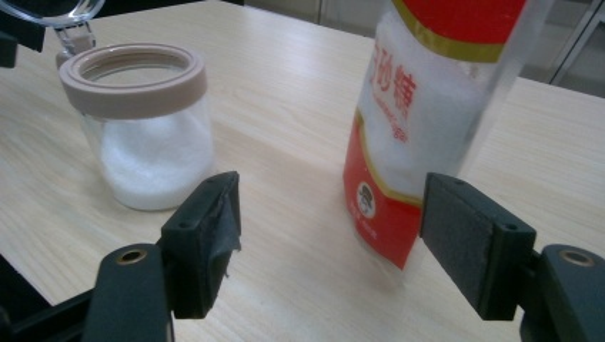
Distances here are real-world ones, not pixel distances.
distance from the point at 307,84 to the point at 340,244 is roughly 24.9 cm
distance from the point at 104,126 to the point at 237,114 is roughly 16.7 cm
distance from the point at 574,111 to the point at 26,193 is roughly 57.7 cm
Measured from the camera, the point at 307,84 is 39.9 cm away.
Measured from the camera, the closer of the point at 340,244 and the point at 237,114 is the point at 340,244.
Between the point at 104,126 and the point at 574,111, the greater distance from the camera belongs to the point at 574,111.
